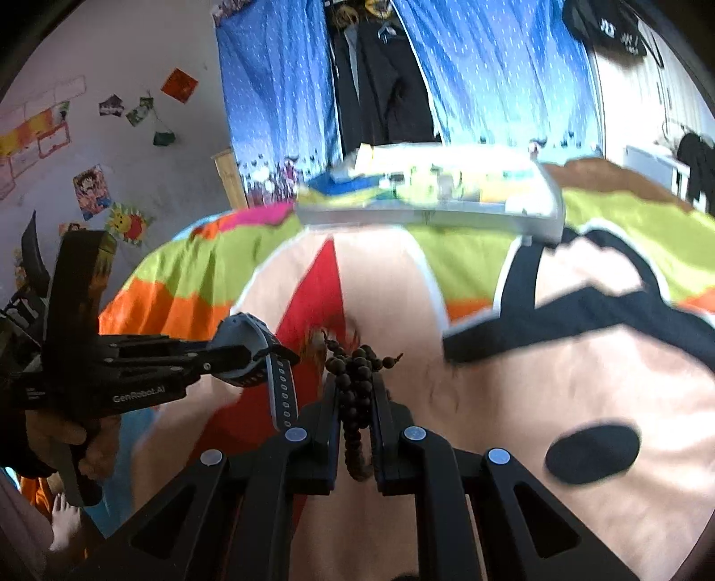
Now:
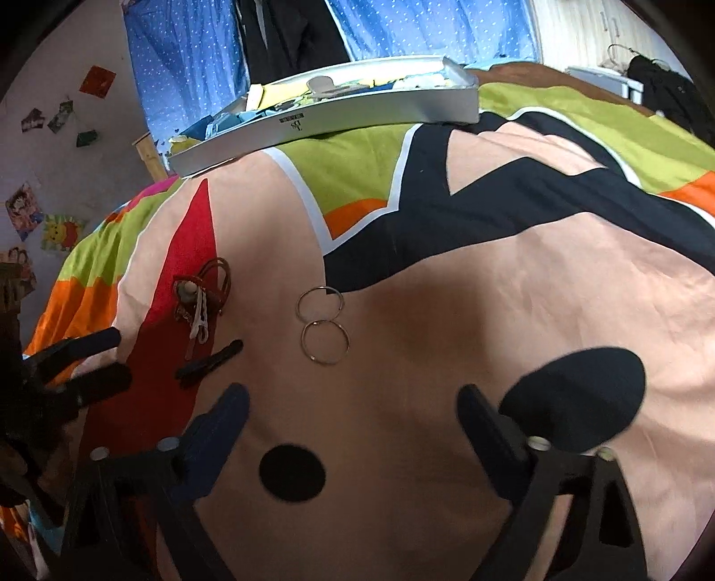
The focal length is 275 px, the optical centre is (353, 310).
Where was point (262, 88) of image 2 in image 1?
[371, 152]
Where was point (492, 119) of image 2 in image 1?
[568, 234]
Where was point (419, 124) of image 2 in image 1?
[518, 238]
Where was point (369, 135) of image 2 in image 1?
[482, 243]
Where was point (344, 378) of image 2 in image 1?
[456, 426]
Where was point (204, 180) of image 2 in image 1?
[330, 239]
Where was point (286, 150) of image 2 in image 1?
[415, 237]
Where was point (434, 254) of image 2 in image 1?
[520, 346]
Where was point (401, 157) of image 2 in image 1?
[504, 268]
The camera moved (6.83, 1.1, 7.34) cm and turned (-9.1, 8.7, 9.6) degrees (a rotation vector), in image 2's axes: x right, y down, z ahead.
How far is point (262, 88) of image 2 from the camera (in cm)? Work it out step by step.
Match in image 1: (371, 152)
Lens distortion: too large to triangulate
Estimated depth ≈ 34.1 cm
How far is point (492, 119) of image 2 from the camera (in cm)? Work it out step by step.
Match in image 1: (568, 234)
Lens distortion: too large to triangulate
Estimated depth ≈ 19.6 cm
